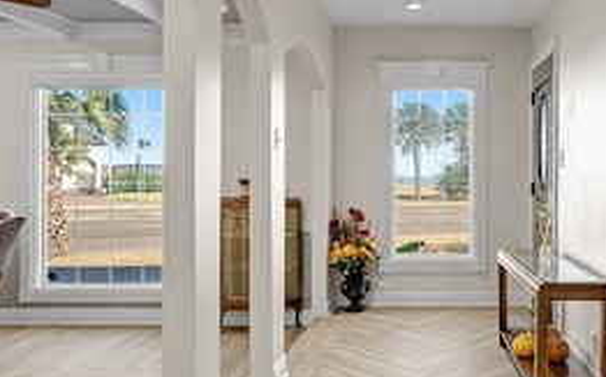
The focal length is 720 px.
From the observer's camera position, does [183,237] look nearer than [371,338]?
Yes

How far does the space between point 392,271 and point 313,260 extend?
3.01ft

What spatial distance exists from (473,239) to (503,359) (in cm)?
215

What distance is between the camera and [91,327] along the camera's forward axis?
6774mm

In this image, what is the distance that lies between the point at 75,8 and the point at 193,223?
13.3 ft

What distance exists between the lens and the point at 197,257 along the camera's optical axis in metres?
2.89

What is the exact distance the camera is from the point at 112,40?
684cm

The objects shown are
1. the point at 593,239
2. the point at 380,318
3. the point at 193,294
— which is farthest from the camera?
the point at 380,318

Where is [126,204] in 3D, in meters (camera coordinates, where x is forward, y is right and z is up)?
(6.99, -1.54, -0.15)

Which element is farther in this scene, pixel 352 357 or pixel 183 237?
pixel 352 357

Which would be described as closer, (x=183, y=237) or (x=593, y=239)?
(x=183, y=237)

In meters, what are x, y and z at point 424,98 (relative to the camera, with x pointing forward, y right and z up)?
(6.77, 1.17, 0.86)

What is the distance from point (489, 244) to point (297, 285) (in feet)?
6.10

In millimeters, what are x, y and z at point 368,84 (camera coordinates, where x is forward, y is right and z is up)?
(6824, 651, 979)

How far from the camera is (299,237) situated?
6.35 metres

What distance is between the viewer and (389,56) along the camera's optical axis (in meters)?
6.78

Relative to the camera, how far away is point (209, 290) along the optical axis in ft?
10.1

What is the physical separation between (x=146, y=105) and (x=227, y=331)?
219 cm

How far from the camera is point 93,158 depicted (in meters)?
7.03

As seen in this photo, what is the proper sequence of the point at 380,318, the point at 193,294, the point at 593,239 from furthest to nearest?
the point at 380,318, the point at 593,239, the point at 193,294

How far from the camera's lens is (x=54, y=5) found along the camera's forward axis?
6231 mm

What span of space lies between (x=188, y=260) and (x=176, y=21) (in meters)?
0.91

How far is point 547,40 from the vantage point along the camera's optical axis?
17.8 ft
